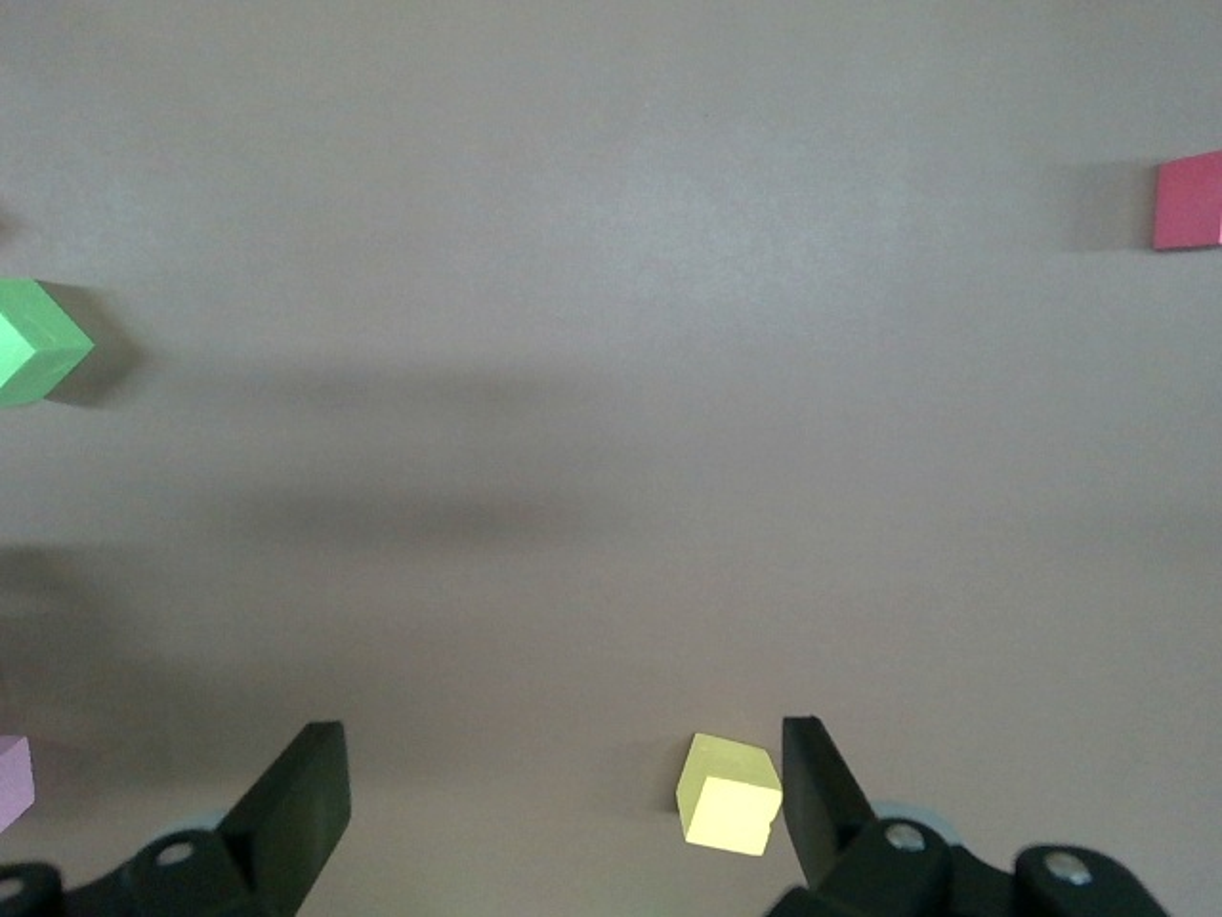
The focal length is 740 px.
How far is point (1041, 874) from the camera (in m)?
0.10
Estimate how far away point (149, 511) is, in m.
0.55
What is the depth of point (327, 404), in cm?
53.9
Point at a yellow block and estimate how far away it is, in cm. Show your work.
Location: (728, 791)
Edge pixels: (715, 846), (741, 744)
Span in pixels = √((741 - 715)² + (846 - 744)²) = 105 px
Actual span ≈ 7.9 cm
Distance from the camera = focal length · actual span / span in pixels = 740 · 7.9 / 105 = 55.7 cm
